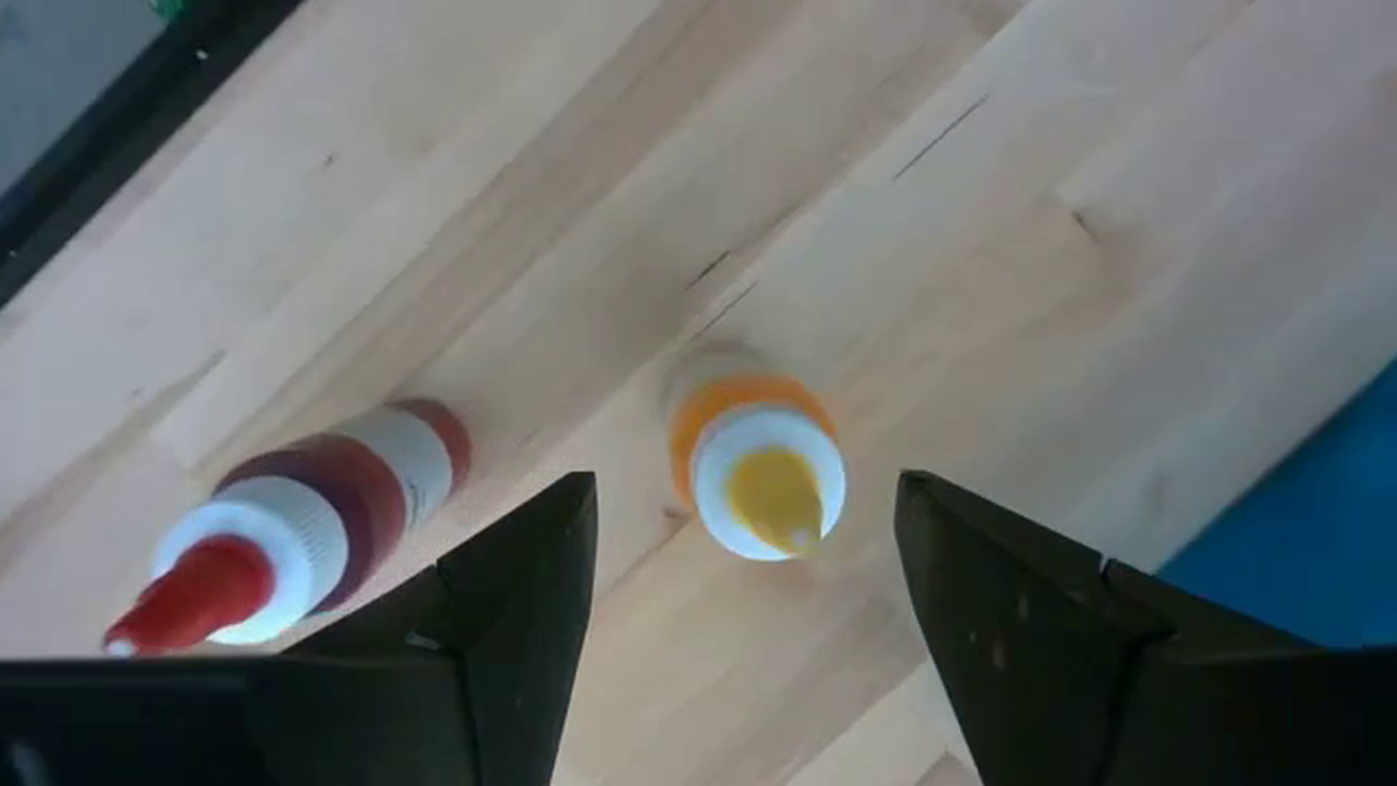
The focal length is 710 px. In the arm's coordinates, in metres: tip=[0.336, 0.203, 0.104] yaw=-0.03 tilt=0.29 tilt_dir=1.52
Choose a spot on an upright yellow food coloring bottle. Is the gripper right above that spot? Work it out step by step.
Upright yellow food coloring bottle: at (751, 472)
Spot straight below the gripper: (755, 497)
Error right in the image ≈ 0.000 m
Error up in the image ≈ 0.004 m
Image right, in the arm's axes = (cos(yaw), sin(yaw)) = (cos(-0.03), sin(-0.03)) = (1.000, -0.030)
Image up, in the arm's axes = (-sin(yaw), cos(yaw)) = (0.030, 1.000)
Move = error right · image right + error up · image up = 0.000 · (1.000, -0.030) + 0.004 · (0.030, 1.000) = (0.000, 0.004) m
Target = tip + move = (0.336, 0.203) + (0.000, 0.004) = (0.336, 0.207) m
Length of the move = √(0.000² + 0.004²) = 0.004 m
Lined up (within 0.02 m)? 0.004 < 0.02, so yes
